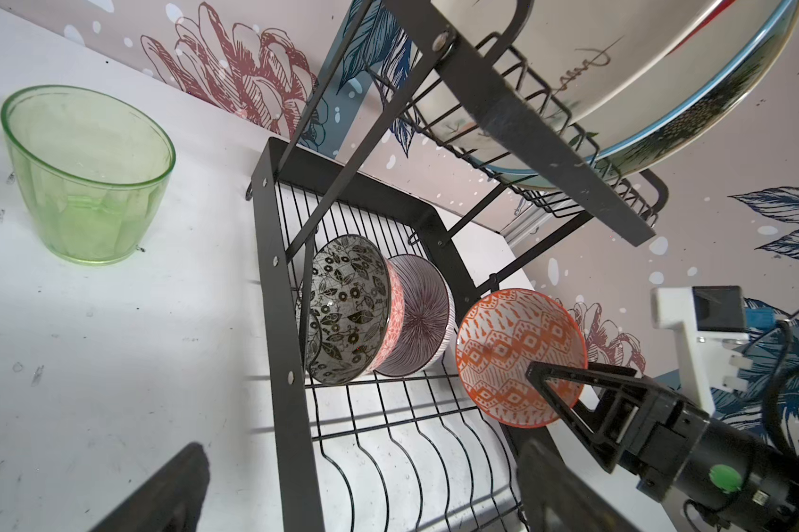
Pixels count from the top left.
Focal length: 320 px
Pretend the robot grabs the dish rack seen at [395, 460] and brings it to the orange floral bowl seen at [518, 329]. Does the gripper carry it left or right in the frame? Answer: Right
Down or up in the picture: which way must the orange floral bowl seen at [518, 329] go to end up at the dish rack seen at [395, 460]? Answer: Down
